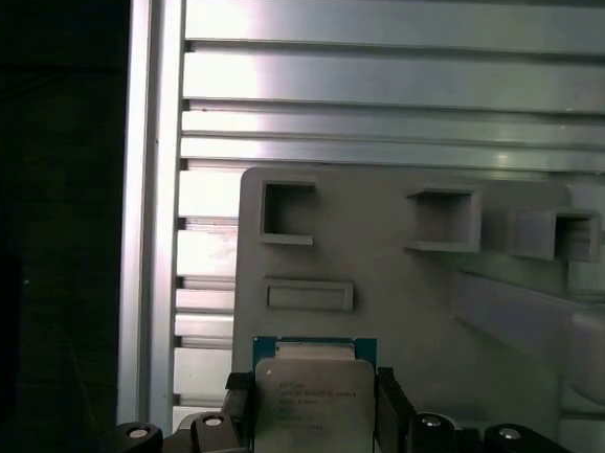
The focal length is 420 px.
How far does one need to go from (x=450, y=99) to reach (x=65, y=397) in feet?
4.048

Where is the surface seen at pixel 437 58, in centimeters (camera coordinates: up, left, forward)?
(11.3, -9.0, 28.1)

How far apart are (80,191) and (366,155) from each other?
1048 millimetres

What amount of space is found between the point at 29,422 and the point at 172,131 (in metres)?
1.211

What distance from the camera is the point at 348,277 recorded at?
273 millimetres

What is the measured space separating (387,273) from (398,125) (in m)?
0.100

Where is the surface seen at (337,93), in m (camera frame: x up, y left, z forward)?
(0.089, -0.023, 0.280)

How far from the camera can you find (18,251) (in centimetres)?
110.1

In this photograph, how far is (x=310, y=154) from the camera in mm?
280

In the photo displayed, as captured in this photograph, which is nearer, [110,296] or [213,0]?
[213,0]

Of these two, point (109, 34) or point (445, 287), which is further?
point (109, 34)

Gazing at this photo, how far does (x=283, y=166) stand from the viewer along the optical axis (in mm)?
280

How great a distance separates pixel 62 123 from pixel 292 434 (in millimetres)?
1204

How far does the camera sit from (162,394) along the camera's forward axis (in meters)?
0.277

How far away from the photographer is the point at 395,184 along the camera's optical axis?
0.274 metres

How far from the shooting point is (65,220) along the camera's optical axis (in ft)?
3.620

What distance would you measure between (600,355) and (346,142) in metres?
0.186

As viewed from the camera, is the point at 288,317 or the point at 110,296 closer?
the point at 288,317

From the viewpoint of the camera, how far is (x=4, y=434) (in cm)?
110.0

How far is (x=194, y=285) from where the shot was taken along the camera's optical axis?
0.917 feet

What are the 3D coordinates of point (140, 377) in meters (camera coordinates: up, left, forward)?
(-0.102, 0.110, 0.277)
